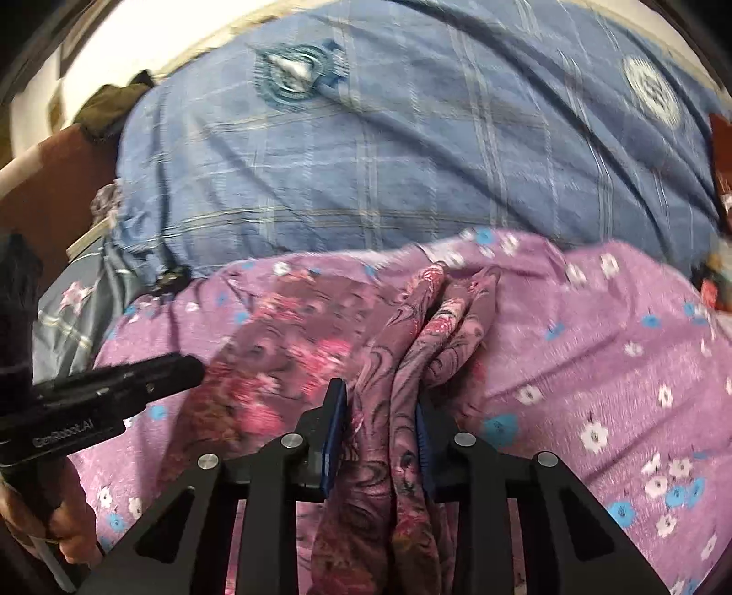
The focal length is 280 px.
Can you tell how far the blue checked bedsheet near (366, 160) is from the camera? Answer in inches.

11.7 in.

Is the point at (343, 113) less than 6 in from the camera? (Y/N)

N.

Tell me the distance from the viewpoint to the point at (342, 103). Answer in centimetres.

27.2 cm.

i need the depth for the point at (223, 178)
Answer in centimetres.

33.9 cm.

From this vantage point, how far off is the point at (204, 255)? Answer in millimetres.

392 mm.

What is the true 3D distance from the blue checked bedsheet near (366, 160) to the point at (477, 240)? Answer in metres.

0.157 m.

